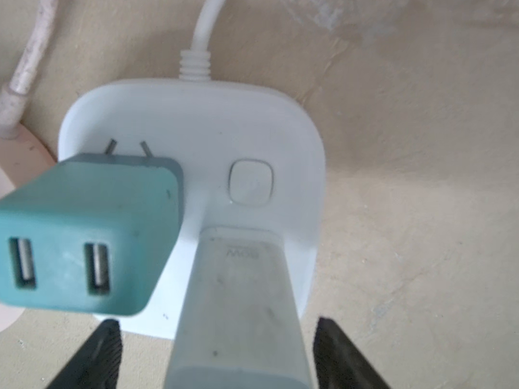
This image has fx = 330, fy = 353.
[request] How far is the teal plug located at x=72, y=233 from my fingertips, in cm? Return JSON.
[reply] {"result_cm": 5.2}
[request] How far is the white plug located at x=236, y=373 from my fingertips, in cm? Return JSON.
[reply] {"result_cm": 3.1}
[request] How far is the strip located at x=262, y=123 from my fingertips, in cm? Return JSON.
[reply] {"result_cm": 6.5}
